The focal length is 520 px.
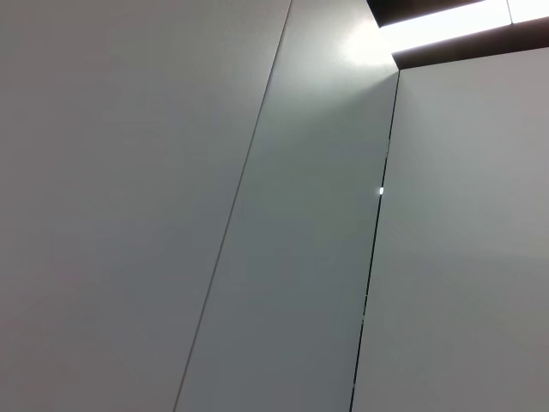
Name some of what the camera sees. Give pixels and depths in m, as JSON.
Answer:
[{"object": "grey panelled wall", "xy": [258, 215], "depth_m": 0.647}, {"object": "bright light strip", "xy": [446, 17], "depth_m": 2.537}]

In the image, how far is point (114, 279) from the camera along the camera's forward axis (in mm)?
451

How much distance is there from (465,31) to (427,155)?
184.0 centimetres

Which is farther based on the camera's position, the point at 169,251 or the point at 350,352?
the point at 350,352

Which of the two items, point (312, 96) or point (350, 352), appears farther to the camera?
point (350, 352)

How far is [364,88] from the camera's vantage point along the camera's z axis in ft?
3.128

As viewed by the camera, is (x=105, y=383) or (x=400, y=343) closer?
(x=105, y=383)

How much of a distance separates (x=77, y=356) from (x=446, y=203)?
71.8cm

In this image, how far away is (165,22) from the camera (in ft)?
1.661

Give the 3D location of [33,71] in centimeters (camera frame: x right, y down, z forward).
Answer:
(-17.3, -10.1, 38.9)

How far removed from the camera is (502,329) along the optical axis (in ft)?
2.625

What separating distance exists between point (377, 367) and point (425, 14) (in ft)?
7.136

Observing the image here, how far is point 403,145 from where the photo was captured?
1059mm

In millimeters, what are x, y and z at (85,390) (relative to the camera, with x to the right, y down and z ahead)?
(-147, 147, 424)

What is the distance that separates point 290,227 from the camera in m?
0.715

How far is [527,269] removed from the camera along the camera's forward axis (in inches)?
32.07

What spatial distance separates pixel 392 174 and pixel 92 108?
2.386 ft

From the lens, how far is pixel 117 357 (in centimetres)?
45.3
